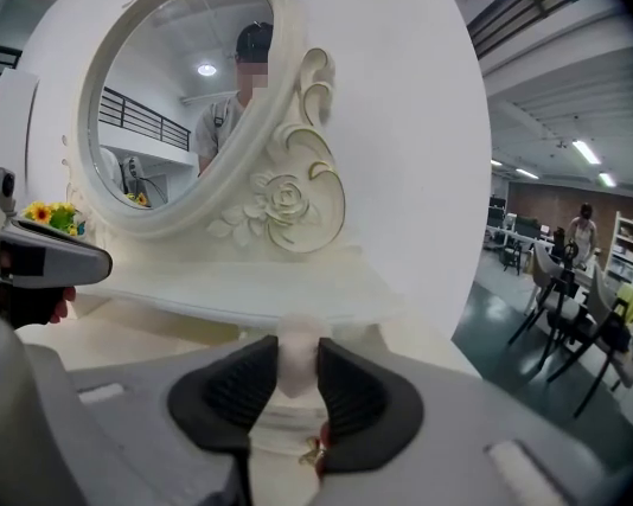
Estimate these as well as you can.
(1) From where this photo was taken, how far away is the whitish knob at (298, 358)?
A. 3.3 cm
B. 18.5 cm
C. 5.9 cm
D. 10.4 cm
Solution: D
(2) For the log: distance between pixel (435, 205) and the whitish knob at (298, 358)?
A. 30.7 cm
B. 7.3 cm
C. 15.0 cm
Solution: A
(3) From this vantage point, how far off is pixel (407, 161)?
A. 16.0 cm
B. 24.1 cm
Solution: B
(4) How far away from the viewer does pixel (301, 258) sit?
A. 14.8 cm
B. 25.8 cm
Solution: B
(5) What's the distance from my viewpoint to pixel (435, 205)?
A. 15.4 cm
B. 27.2 cm
C. 84.6 cm
D. 48.0 cm
Solution: B
(6) Find the distance between pixel (378, 207) and the camera.
A. 184.3 cm
B. 95.2 cm
C. 25.4 cm
D. 49.1 cm
Solution: C
(7) For my depth test, please say which of pixel (317, 307) and pixel (359, 109) is the farther object.
A. pixel (317, 307)
B. pixel (359, 109)
Solution: B
